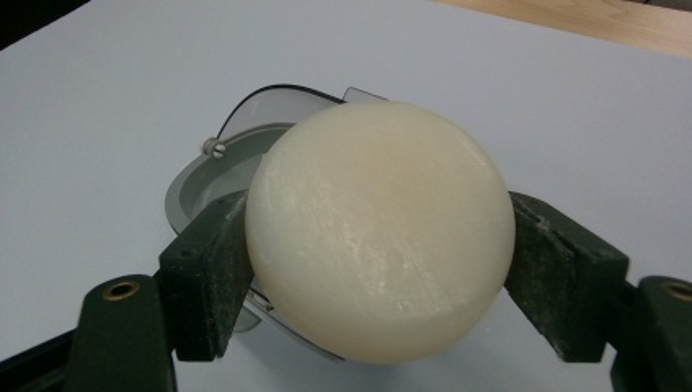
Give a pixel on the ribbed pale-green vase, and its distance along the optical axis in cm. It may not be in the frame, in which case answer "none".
none
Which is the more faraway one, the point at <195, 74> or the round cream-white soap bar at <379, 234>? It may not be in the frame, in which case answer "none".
the point at <195, 74>
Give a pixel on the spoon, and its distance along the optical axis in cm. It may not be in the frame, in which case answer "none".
none
